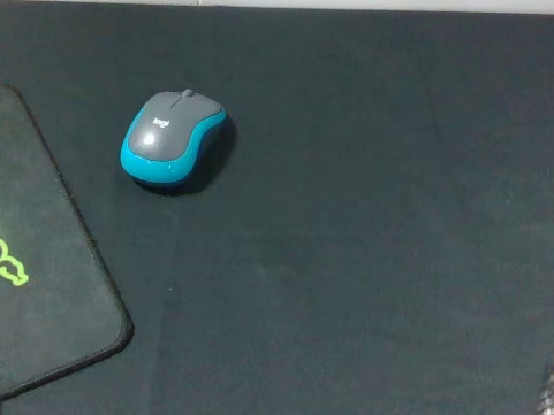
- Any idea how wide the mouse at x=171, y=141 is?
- 5.6 centimeters
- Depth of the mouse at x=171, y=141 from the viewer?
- I'd estimate 48.4 centimeters.
